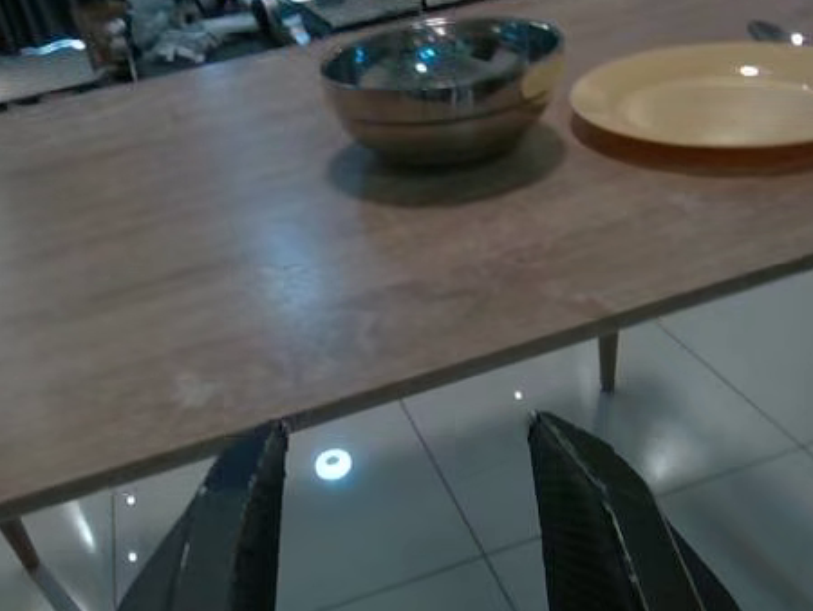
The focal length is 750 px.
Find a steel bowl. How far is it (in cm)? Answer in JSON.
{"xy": [434, 89], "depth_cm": 42.5}
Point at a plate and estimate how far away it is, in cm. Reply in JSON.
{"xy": [671, 87], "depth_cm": 51.1}
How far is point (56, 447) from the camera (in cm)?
30.0
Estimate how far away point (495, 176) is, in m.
0.456
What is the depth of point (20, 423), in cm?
31.6
